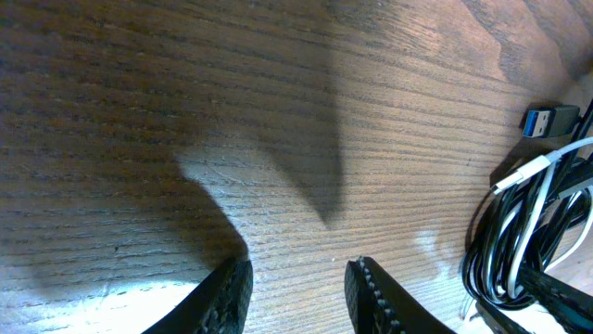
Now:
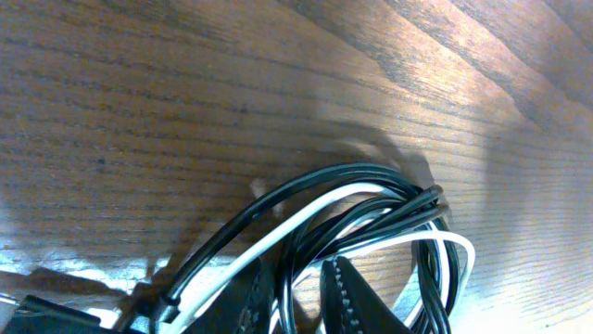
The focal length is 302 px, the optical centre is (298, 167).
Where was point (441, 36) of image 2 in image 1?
out of view
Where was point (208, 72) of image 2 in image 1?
[519, 108]
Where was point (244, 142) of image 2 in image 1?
[514, 145]
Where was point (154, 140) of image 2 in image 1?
[487, 147]
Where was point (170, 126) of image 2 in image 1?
[495, 139]
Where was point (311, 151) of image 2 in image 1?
[533, 148]
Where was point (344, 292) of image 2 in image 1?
on the gripper
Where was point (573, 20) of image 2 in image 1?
out of view
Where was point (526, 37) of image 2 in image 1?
out of view
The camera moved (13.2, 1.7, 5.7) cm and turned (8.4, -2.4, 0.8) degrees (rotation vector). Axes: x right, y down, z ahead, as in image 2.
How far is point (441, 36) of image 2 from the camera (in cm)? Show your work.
In image 1: out of view, so can't triangulate
Depth ≈ 11.2 cm
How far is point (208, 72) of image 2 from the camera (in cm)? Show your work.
In image 1: (519, 108)
Lens distortion: small
With the camera's turn undone = (519, 108) rotated by (-8.4, 2.4, -0.8) degrees = (534, 149)
Parallax in x = 534 − 208 = 326 px
Pixels from centre = 534 − 298 = 236 px
Depth = (focal length × move right − pixels from centre × move ahead) ÷ parallax = (302 × 13.2 − 236 × 5.7) ÷ 326 = (3986.4 − 1345.2) ÷ 326 = 2641.2 ÷ 326 = 8.1 cm
